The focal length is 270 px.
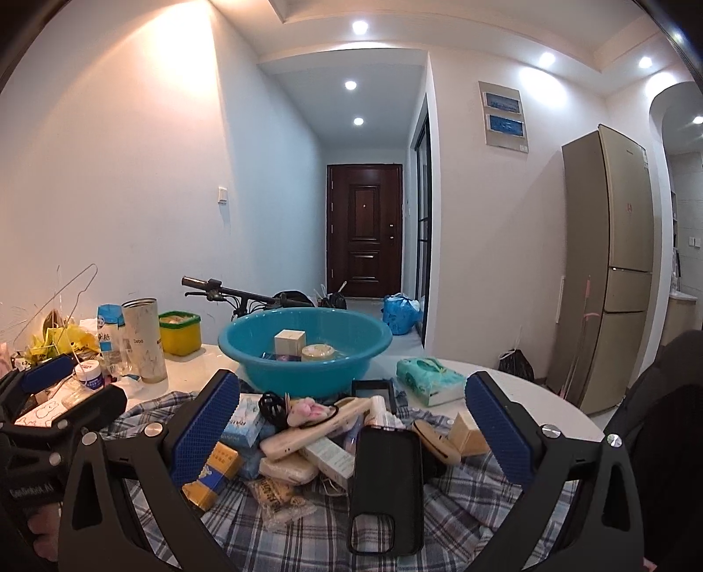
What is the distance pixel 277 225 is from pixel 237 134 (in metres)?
0.933

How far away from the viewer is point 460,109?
1.283 meters

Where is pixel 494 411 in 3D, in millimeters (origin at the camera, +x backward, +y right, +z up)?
(-80, 52, -42)

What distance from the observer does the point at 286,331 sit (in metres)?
0.609

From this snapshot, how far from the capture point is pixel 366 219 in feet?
13.229

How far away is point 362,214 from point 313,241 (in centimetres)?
103.8

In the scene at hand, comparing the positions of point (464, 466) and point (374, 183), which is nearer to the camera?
point (464, 466)

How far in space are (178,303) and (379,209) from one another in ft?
11.295

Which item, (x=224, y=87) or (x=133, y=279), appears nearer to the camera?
(x=133, y=279)

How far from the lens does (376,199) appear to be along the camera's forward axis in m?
3.949

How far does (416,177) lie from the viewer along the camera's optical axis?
2.999 metres

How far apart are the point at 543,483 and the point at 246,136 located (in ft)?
6.440

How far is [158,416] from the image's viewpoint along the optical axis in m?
0.310

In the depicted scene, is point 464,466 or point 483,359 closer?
point 464,466

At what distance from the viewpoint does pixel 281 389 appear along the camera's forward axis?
0.410 m

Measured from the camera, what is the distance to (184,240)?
106.8 centimetres

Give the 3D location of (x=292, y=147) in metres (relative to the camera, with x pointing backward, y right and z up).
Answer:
(-2.371, -0.573, 1.463)

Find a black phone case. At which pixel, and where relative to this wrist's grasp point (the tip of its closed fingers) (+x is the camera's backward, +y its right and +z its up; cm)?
[387,489], offset (-8.1, 3.5, -15.1)
